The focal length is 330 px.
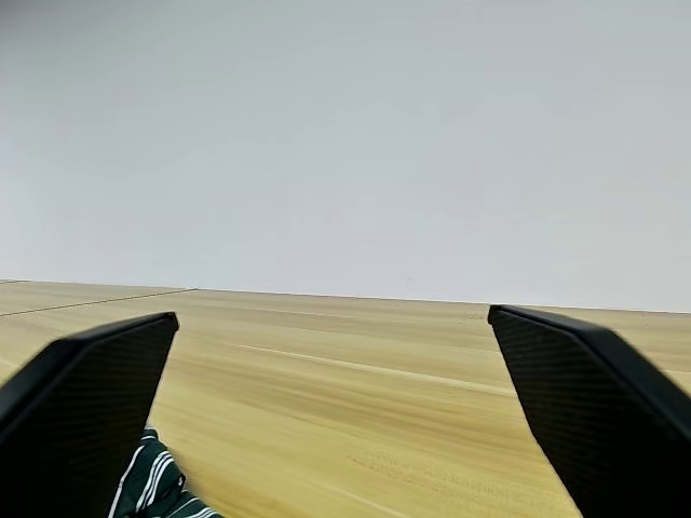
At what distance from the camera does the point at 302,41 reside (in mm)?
656

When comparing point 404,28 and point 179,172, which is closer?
point 404,28

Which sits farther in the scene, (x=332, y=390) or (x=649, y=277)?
(x=649, y=277)

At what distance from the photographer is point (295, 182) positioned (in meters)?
0.724

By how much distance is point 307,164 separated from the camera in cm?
70.4

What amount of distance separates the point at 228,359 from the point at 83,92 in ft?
3.137

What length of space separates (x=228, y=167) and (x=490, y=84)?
1.871 feet

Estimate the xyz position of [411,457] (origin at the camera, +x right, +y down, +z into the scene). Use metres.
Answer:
(0.049, 0.129, 0.236)

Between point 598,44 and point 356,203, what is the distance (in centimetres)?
44.8

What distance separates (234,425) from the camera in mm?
285

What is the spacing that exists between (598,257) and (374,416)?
49.2cm

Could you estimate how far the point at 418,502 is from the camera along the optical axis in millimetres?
197

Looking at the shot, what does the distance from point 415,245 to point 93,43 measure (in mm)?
1003

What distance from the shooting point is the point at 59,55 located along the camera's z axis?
896 mm

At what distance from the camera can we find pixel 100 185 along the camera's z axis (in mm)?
923

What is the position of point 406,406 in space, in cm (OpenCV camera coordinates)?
(5.7, 11.8, 30.0)

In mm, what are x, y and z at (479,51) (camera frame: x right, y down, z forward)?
(225, -376, 543)

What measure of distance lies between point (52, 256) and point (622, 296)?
1497mm

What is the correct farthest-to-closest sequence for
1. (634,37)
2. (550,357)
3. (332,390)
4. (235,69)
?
(235,69) > (634,37) > (332,390) > (550,357)

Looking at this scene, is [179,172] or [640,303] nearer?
[640,303]

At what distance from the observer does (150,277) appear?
931mm

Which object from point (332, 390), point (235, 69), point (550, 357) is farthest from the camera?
point (235, 69)

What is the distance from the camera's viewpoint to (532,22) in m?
0.499
